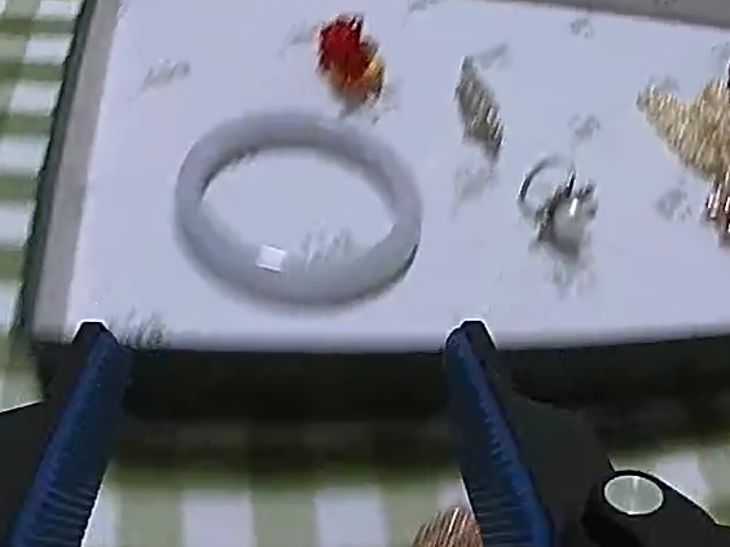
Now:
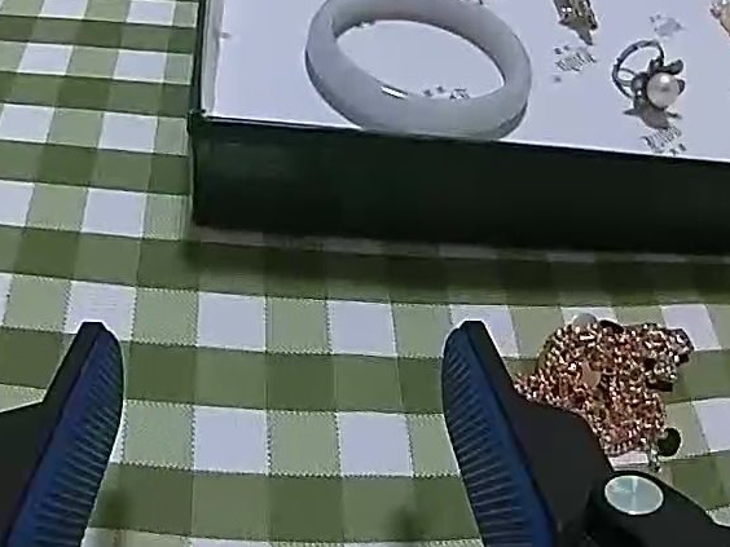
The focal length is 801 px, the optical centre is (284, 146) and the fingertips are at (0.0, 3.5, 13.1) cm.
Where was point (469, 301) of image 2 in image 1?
[336, 491]
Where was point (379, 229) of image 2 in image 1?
[245, 410]
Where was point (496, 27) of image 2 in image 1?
[386, 156]
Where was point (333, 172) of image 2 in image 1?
[184, 367]
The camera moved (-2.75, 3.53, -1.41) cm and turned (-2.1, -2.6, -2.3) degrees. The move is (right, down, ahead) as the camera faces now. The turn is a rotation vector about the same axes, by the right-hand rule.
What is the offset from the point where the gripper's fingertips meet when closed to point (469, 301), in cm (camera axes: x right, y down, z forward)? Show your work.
Same point in image 1: (336, 491)
Lens distortion: too large to triangulate
Estimated depth ≈ 18.3 cm
Right of the camera ≈ 4.4 cm
Down from the camera ≈ 3.7 cm
Offset = (right, down, depth) - fingertips = (4.4, 3.7, 18.3) - (0.0, 3.5, 13.1) = (4.4, 0.2, 5.2) cm
Between the fingers? no
